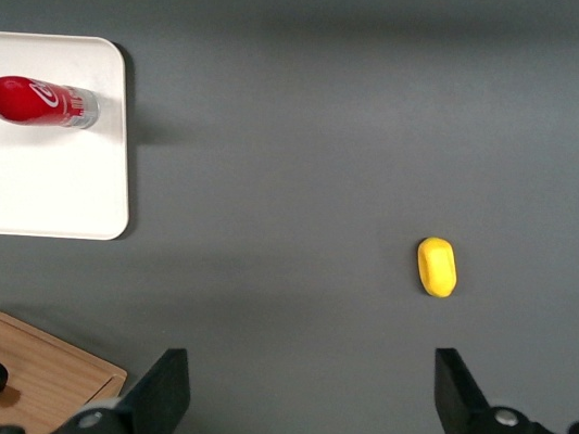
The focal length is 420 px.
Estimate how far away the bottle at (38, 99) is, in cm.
45.8
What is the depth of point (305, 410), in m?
0.624
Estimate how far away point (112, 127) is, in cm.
55.6
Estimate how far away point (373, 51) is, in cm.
54.1
